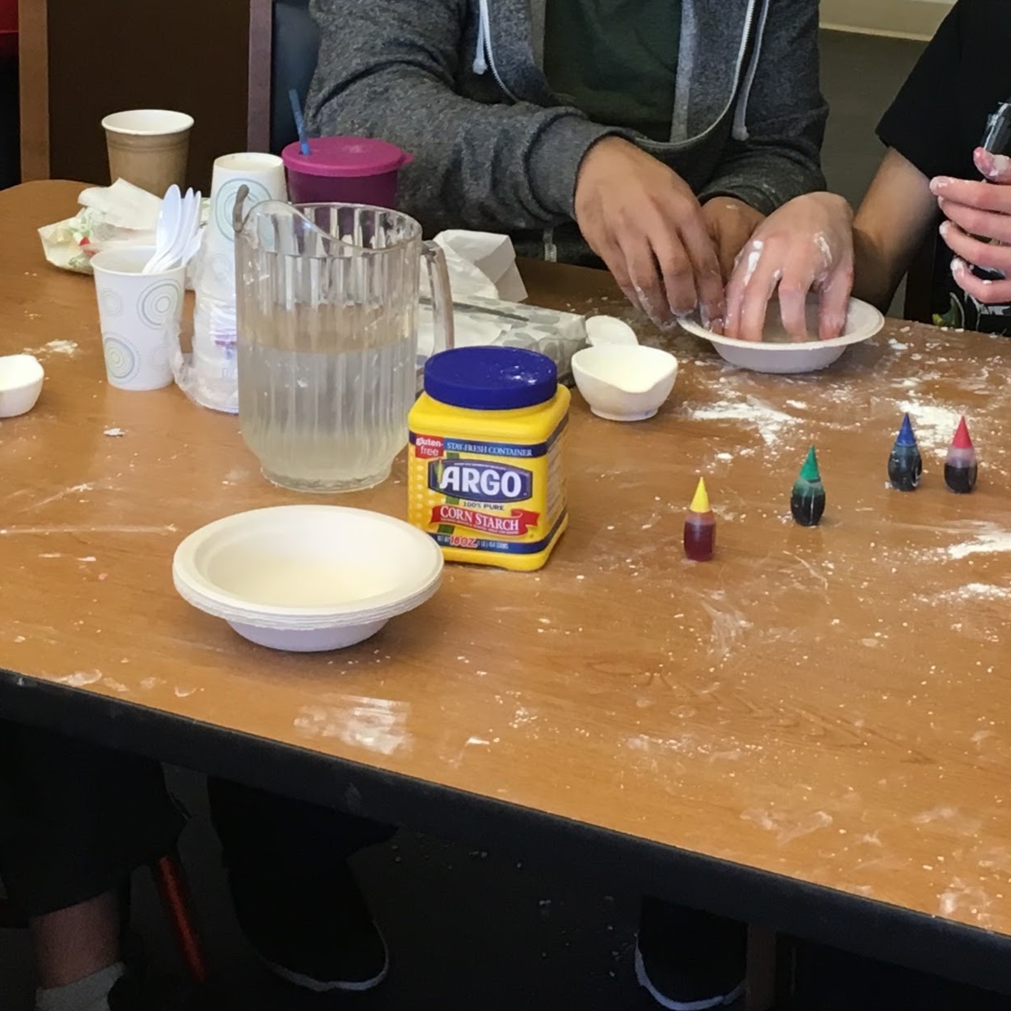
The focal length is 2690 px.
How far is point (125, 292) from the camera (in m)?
1.873
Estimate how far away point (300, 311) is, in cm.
172.4
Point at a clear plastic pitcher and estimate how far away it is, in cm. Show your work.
Position in the image: (328, 338)
Edge pixels: (320, 491), (337, 204)
Apparent size = sqrt((337 - 320)**2 + (491 - 204)**2) = 288 px
Actual size ~ 18.6 cm
Distance = focal length * actual size / apparent size = 2690 * 18.6 / 288 = 173.7 cm
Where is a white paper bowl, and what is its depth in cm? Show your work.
Position in the image: (306, 573)
Edge pixels: (174, 576), (443, 569)
Apparent size = sqrt((443 - 174)**2 + (576 - 569)**2) = 269 px
Actual size ~ 16.0 cm
Distance = focal length * actual size / apparent size = 2690 * 16.0 / 269 = 160.0 cm
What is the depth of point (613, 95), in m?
2.499
